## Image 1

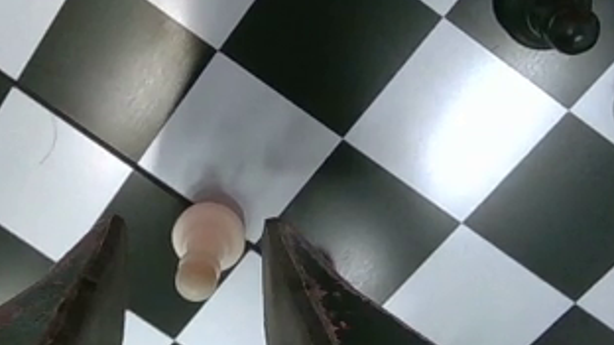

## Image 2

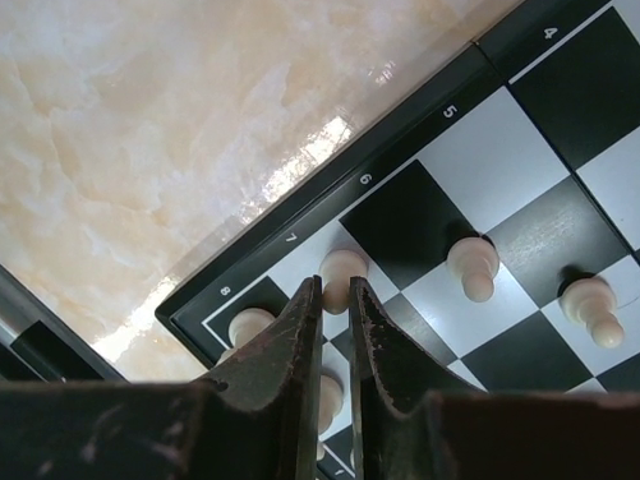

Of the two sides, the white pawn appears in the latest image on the right.
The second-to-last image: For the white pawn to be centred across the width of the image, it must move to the right.
